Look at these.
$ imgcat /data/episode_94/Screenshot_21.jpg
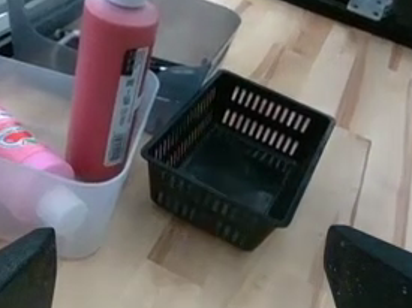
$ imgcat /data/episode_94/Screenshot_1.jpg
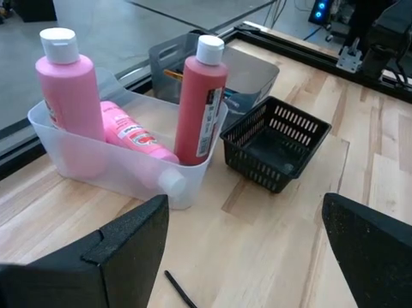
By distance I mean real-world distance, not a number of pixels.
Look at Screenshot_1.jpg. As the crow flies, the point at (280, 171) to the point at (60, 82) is 243 mm.
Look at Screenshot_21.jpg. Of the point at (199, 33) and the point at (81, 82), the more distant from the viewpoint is the point at (199, 33).
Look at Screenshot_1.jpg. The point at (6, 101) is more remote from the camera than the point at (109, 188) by 1442 mm.
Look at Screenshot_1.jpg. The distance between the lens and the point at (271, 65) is 473 mm.
